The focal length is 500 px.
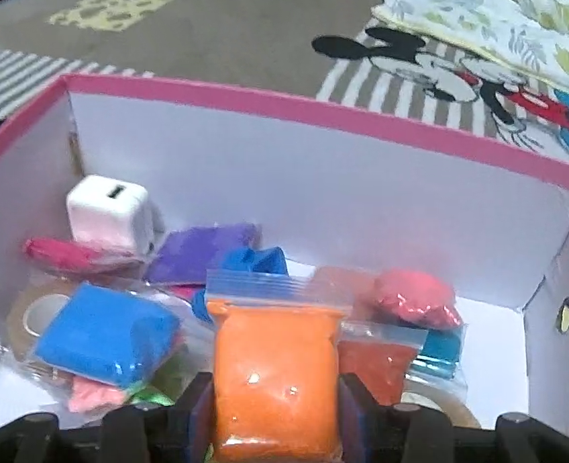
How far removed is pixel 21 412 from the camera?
209 millimetres

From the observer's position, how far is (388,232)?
0.258m

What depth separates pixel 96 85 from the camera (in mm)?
242

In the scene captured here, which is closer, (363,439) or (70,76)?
(363,439)

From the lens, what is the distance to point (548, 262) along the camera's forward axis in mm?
243

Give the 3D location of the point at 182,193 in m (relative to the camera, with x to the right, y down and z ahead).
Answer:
(-0.056, -0.022, 0.274)

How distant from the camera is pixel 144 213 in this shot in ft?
0.881

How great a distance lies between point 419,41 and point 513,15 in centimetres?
19.3

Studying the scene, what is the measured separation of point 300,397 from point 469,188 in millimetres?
148

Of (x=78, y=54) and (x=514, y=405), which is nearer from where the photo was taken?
(x=514, y=405)

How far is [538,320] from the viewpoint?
0.810ft

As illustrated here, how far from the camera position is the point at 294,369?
13.0 cm

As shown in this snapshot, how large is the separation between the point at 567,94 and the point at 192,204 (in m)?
0.478

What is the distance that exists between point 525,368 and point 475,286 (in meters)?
0.055

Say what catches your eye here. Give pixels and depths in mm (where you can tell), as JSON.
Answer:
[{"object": "red bag", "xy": [413, 297], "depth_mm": 230}, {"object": "orange clay bag", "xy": [276, 374], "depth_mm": 129}, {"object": "open pink box", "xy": [326, 102]}, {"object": "tape roll", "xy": [37, 317]}, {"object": "blue bag", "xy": [108, 341], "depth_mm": 174}, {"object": "purple bag", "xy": [202, 253], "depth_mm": 258}]

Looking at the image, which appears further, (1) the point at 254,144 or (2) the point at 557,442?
(1) the point at 254,144

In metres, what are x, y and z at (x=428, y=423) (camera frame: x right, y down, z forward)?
(0.027, 0.035, 0.085)

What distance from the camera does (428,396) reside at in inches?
7.88
